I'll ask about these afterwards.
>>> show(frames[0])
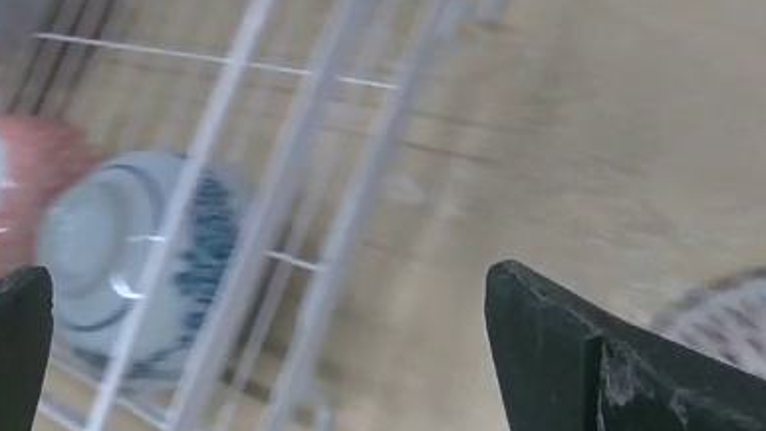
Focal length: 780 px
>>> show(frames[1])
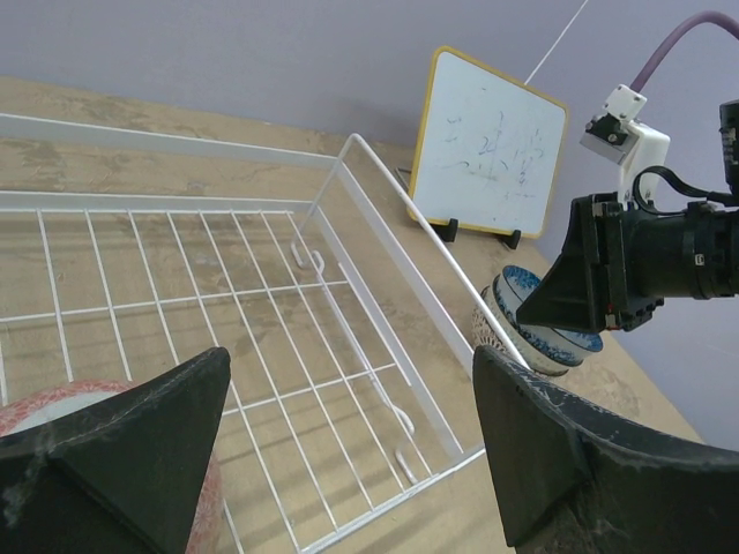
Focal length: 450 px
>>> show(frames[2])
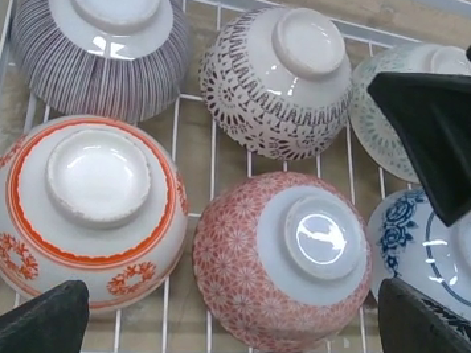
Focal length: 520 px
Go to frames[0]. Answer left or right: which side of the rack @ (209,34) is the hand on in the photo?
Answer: Right.
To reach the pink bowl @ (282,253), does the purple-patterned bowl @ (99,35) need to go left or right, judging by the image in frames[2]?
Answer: Right.
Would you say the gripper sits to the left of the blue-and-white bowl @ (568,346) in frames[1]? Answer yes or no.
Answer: Yes.
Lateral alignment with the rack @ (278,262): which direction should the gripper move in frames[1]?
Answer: Left.
